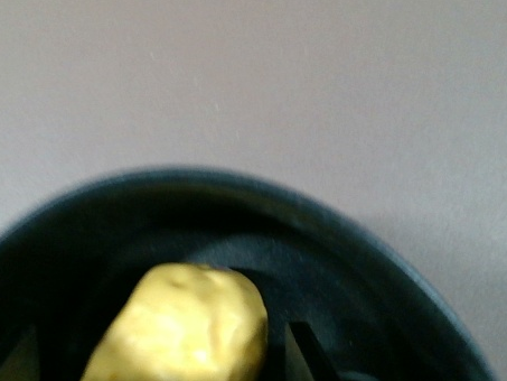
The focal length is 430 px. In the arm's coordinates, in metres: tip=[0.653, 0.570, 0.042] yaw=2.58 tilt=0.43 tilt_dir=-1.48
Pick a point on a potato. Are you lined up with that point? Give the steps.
Potato: at (171, 358)
Where the gripper would land: (162, 332)
Offset right in the image: about 0.008 m
Offset up in the image: about -0.007 m
Image right, in the arm's axes = (cos(yaw), sin(yaw)) = (cos(2.58), sin(2.58)) = (-0.846, 0.533)
Image up, in the arm's axes = (-sin(yaw), cos(yaw)) = (-0.533, -0.846)
Move = offset right * image right + offset up * image up = 0.008 * (-0.846, 0.533) + (-0.007) * (-0.533, -0.846) = (-0.003, 0.010) m
New position = tip + move = (0.653, 0.570) + (-0.003, 0.010) = (0.650, 0.580) m
Length of the move = sqrt((-0.003)^2 + 0.010^2) = 0.010 m
Lined up (within 0.02 m)? 0.010 < 0.02, so yes
